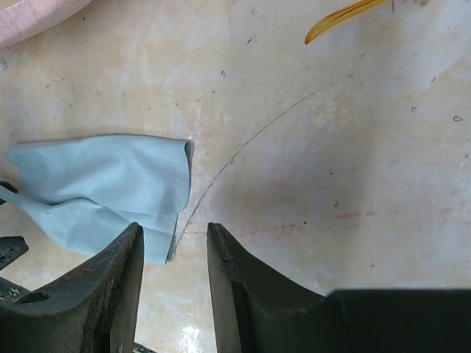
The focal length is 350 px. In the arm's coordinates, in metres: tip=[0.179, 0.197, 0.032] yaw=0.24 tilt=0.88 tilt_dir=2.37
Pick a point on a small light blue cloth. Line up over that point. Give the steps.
Small light blue cloth: at (89, 187)
Spot straight below the gripper: (205, 216)
Error right in the image ≈ -0.073 m
Error up in the image ≈ 0.008 m
Image right, in the arm's axes = (cos(yaw), sin(yaw)) = (cos(0.24), sin(0.24)) = (0.971, 0.238)
Image up, in the arm's axes = (-sin(yaw), cos(yaw)) = (-0.238, 0.971)
Move = error right × image right + error up × image up = -0.073 × (0.971, 0.238) + 0.008 × (-0.238, 0.971) = (-0.073, -0.010) m
Goal = tip + move = (0.179, 0.197) + (-0.073, -0.010) = (0.106, 0.187) m
Length of the move = √((-0.073)² + (-0.010)²) = 0.074 m
Lined up before moving (within 0.02 m)? 0.074 ≥ 0.02, so no
